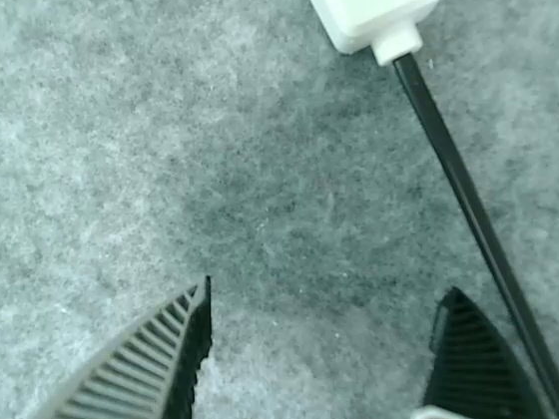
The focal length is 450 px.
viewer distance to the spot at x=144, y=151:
0.11m
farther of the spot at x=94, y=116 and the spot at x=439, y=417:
the spot at x=94, y=116
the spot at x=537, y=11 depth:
0.10m
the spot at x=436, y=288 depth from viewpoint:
0.11m
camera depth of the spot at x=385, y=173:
0.11m
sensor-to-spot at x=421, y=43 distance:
0.10m
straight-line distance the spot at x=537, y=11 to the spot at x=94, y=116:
0.10m
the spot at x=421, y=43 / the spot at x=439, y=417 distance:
0.07m
